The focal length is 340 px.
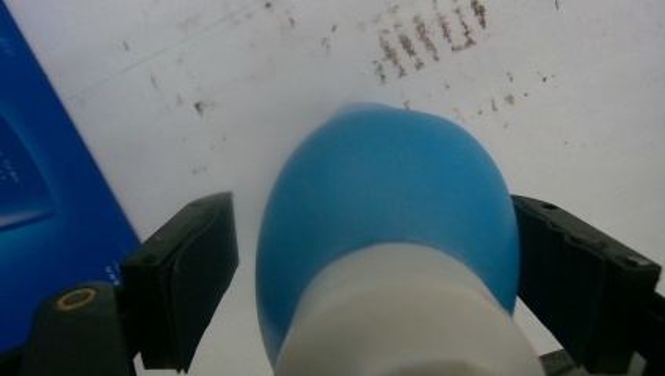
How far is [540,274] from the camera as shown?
0.083 metres

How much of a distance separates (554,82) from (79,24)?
29.7 centimetres

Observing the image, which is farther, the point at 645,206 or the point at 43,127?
the point at 645,206

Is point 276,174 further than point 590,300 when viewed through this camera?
Yes

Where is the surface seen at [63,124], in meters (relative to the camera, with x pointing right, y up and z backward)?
(-0.173, 0.041, -0.217)

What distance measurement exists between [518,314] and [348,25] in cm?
22.7

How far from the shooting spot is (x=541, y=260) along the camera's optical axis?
83 millimetres

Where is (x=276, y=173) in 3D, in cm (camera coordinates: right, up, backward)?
(-3.7, 1.0, -22.7)

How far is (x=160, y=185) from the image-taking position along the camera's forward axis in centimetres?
23.3

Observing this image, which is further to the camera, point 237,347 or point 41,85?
point 237,347

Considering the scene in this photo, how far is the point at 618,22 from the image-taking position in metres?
0.198

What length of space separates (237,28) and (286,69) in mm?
38

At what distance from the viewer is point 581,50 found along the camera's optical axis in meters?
0.202

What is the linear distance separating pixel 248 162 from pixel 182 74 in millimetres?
69

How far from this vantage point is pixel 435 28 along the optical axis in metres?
0.202

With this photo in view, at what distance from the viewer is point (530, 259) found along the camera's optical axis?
8.6 centimetres

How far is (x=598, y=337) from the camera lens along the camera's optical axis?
6.8cm
